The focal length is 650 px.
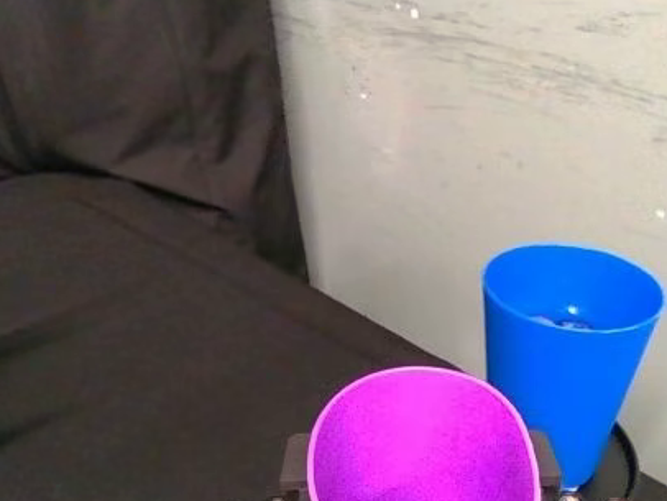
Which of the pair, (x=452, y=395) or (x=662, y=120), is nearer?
(x=452, y=395)

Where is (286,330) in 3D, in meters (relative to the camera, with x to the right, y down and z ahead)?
(-0.036, 0.063, 0.507)

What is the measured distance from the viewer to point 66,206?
720 millimetres

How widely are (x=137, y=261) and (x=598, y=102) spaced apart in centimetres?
45.5

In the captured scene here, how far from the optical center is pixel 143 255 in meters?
0.620

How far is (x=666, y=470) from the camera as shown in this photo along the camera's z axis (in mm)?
671

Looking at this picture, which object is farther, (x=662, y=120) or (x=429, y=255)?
(x=429, y=255)

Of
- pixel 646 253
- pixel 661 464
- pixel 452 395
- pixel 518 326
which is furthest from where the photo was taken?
pixel 661 464

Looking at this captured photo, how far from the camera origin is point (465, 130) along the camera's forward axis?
2.385 ft

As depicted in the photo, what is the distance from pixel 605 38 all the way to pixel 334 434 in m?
0.529

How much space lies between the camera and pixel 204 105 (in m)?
0.786

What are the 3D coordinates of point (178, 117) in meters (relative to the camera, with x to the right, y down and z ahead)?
(-0.184, -0.158, 0.780)

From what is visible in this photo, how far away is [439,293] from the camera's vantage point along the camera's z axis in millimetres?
855

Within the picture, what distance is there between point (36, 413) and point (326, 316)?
0.707 feet

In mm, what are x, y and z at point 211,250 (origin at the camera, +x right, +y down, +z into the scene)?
(-116, 0, 626)

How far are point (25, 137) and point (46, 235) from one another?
0.164m

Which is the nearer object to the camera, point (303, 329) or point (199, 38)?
point (303, 329)

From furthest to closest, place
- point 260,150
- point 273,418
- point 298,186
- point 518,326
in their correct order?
point 298,186
point 260,150
point 273,418
point 518,326

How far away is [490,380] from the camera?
0.794 ft

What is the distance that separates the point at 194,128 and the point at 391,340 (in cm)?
42.7

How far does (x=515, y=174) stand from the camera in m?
0.695

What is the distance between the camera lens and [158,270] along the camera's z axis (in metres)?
0.595

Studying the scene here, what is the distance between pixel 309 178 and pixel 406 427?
2.772ft
